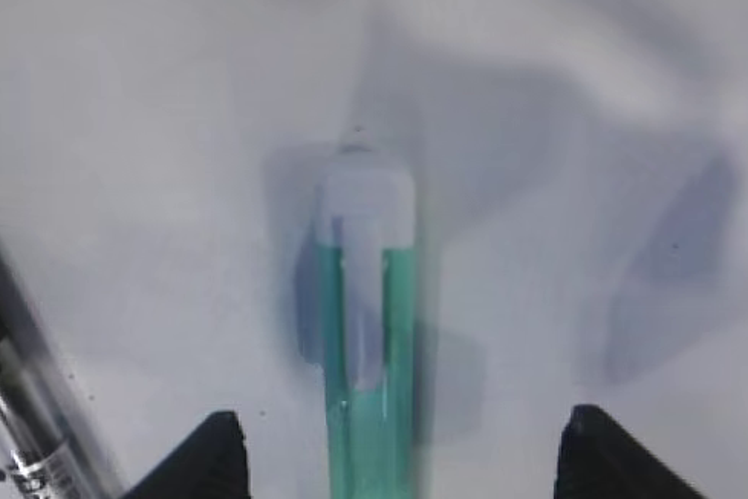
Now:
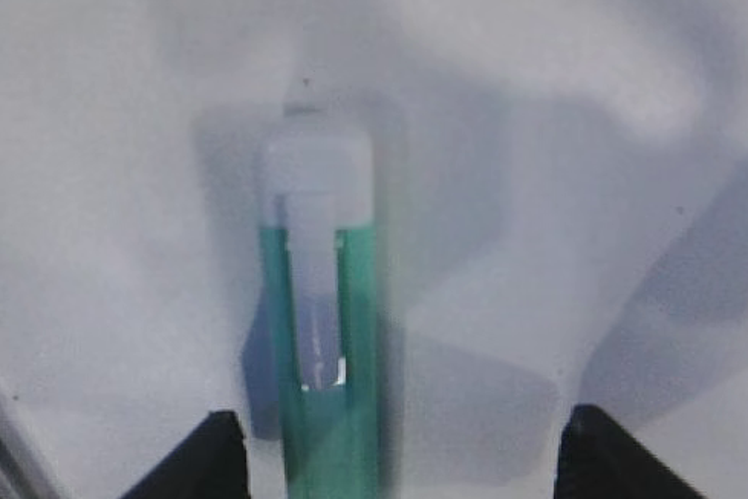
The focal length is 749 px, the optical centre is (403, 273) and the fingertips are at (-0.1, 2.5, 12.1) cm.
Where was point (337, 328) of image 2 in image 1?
[381, 337]
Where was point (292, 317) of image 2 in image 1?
[343, 326]
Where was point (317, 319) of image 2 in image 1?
[364, 328]
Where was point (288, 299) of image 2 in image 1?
[339, 309]
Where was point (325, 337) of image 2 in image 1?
[370, 344]
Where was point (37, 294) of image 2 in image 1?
[118, 303]
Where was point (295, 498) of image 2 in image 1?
[337, 489]
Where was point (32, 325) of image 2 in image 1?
[112, 331]
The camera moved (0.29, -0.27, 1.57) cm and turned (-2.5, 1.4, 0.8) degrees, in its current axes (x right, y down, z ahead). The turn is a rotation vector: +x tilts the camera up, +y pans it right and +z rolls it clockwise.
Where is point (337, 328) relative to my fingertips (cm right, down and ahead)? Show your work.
Same point in image 1: (381, 337)
Lens distortion: small
Without the rotation = (381, 337) rotated by (2.5, -1.4, -0.8) degrees = (363, 305)
Parallax in x = 363 - 337 = 26 px
Pixels from centre = 363 - 403 = -40 px
Depth = (focal length * move right - pixels from centre * move ahead) / parallax = (749 * 0.29 - (-40) * 1.57) / 26 = (217.21 - (-62.8)) / 26 = 280.01 / 26 = 10.8 cm
Right of the camera = (x - centre x) * depth / focal length = (337 - 403) * 10.8 / 749 = -1.0 cm
Down from the camera = (y - centre y) * depth / focal length = (328 - 273) * 10.8 / 749 = 0.8 cm
Offset = (right, down, depth) - fingertips = (-1.0, 0.8, 10.8) - (-0.1, 2.5, 12.1) = (-0.9, -1.7, -1.3) cm
Would closing now pinch that exact spot? no
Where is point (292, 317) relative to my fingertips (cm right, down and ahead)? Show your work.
Same point in image 1: (343, 326)
Lens distortion: small
Without the rotation = (343, 326) rotated by (2.5, -1.4, -0.8) degrees = (325, 294)
Parallax in x = 325 - 292 = 33 px
Pixels from centre = 325 - 403 = -78 px
Depth = (focal length * move right - pixels from centre * move ahead) / parallax = (749 * 0.29 - (-78) * 1.57) / 33 = (217.21 - (-122.46)) / 33 = 339.67 / 33 = 10.3 cm
Right of the camera = (x - centre x) * depth / focal length = (292 - 403) * 10.3 / 749 = -1.5 cm
Down from the camera = (y - centre y) * depth / focal length = (317 - 273) * 10.3 / 749 = 0.6 cm
Offset = (right, down, depth) - fingertips = (-1.5, 0.6, 10.3) - (-0.1, 2.5, 12.1) = (-1.4, -1.9, -1.8) cm
Would closing now pinch that exact spot? no
